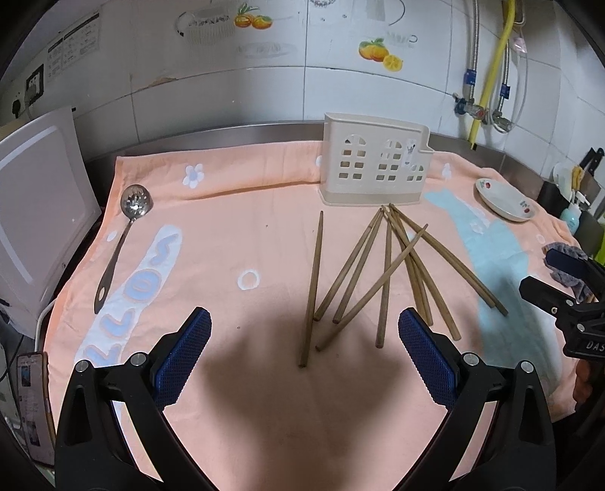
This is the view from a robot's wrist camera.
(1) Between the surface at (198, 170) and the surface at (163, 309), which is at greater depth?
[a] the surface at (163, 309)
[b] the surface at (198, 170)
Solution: b
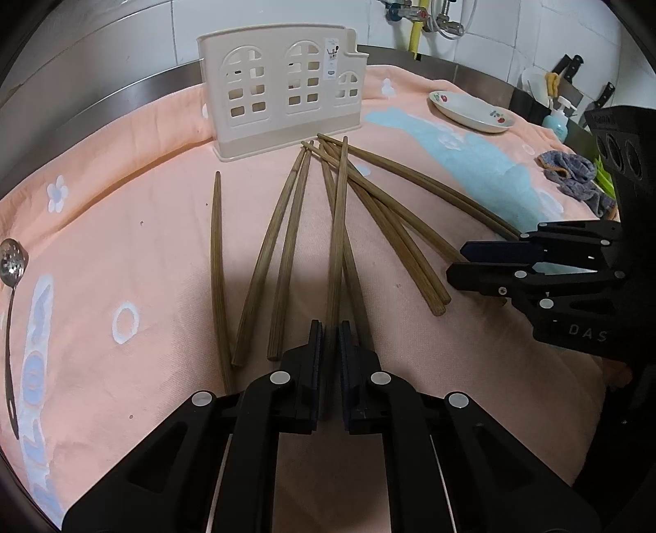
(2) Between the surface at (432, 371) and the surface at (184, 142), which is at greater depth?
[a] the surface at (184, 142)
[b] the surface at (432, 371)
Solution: a
